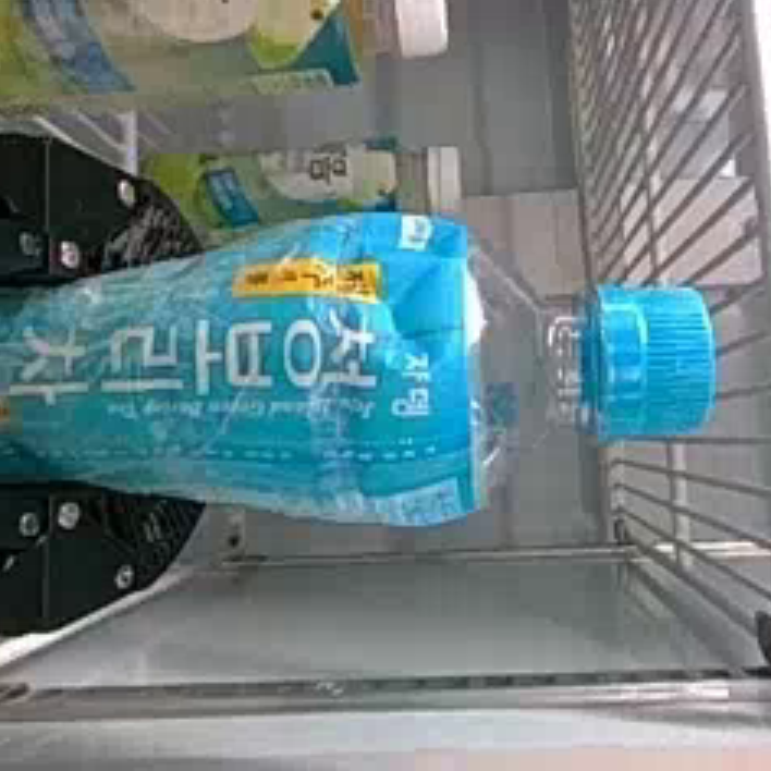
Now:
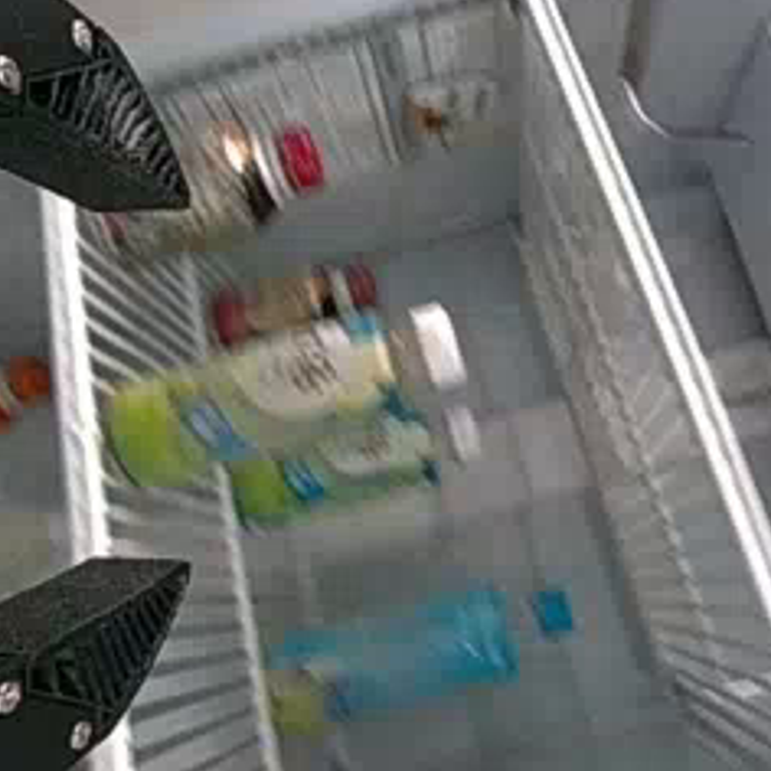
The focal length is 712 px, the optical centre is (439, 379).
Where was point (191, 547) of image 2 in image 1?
hidden
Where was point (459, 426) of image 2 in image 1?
[438, 174]
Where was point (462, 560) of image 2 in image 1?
hidden
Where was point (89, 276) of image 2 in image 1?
out of view
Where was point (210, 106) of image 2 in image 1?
out of view
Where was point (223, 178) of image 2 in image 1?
out of view
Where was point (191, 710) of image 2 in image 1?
hidden
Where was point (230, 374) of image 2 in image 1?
out of view
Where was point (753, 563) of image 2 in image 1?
out of view
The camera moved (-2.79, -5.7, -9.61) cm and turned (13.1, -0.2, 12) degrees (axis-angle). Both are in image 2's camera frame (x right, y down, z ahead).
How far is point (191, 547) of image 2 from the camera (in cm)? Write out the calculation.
Same point in image 1: hidden, so can't triangulate
Depth by eye: about 43.5 cm
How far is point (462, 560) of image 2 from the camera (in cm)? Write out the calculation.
Same point in image 1: hidden, so can't triangulate
Depth by eye: about 63.5 cm
